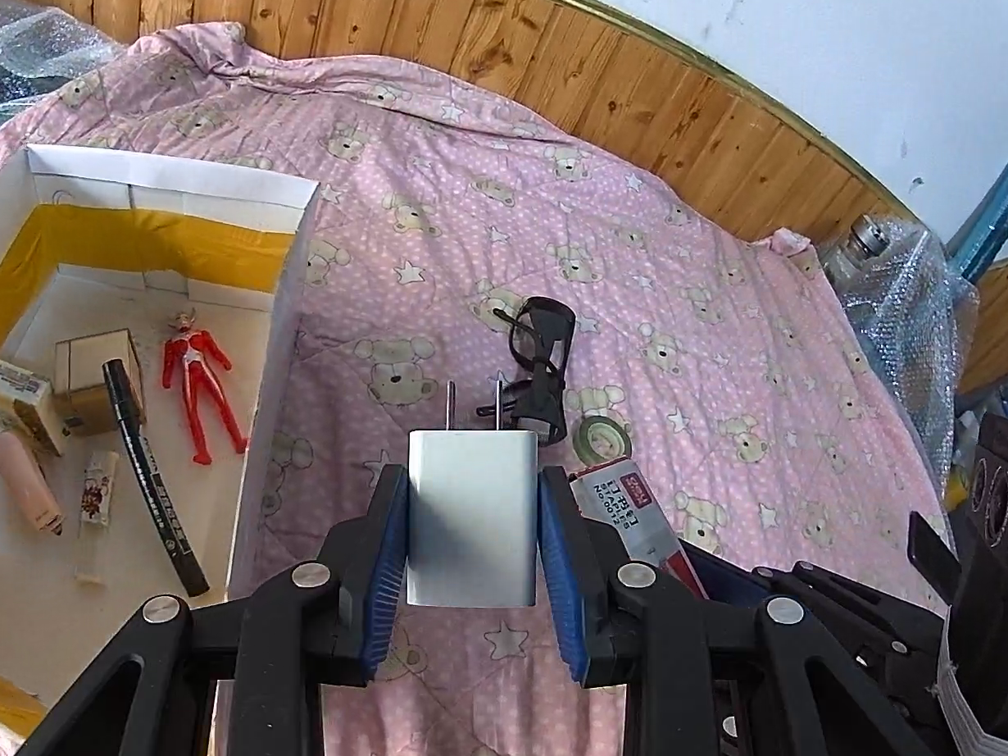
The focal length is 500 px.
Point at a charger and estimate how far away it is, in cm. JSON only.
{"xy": [469, 480], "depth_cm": 11.2}
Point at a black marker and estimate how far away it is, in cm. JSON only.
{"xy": [114, 372], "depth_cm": 22.5}
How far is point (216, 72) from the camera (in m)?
0.521
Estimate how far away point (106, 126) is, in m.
0.395
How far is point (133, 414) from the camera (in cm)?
22.6
